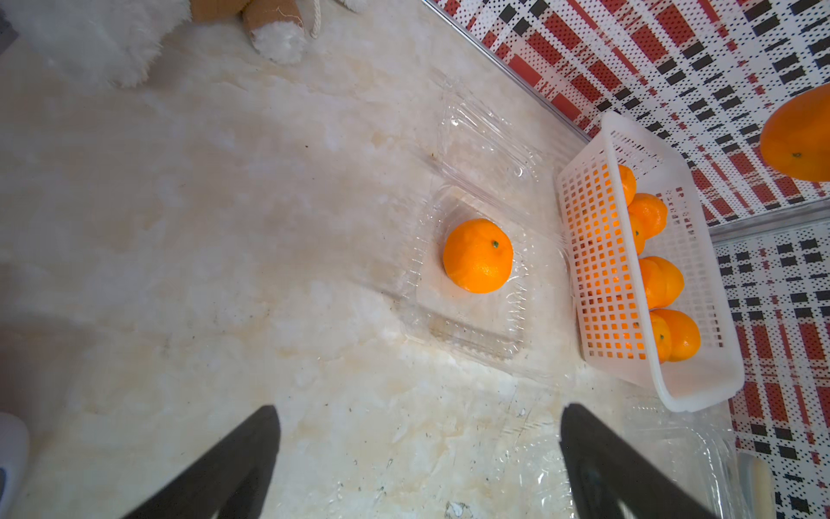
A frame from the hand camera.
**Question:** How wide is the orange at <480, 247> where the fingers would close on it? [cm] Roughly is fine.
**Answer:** About 7 cm.

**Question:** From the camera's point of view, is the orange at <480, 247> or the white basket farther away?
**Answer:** The white basket lies farther out.

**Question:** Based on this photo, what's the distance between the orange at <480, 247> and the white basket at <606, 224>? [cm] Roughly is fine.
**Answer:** 20 cm or so.

